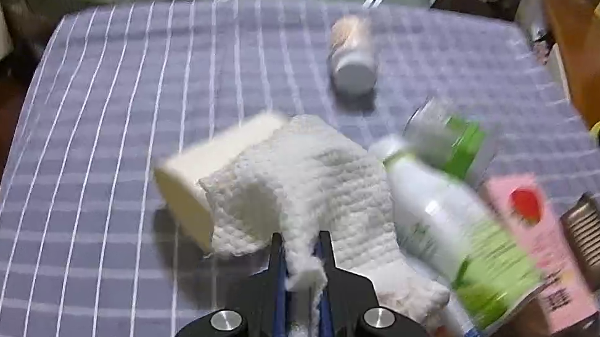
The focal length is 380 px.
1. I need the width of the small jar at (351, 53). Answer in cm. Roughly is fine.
It measures about 4 cm.
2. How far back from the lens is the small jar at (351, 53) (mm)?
It's 343 mm away.
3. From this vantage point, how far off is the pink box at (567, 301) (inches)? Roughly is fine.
It's about 7 in away.
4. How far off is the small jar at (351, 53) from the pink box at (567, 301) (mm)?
I get 275 mm.
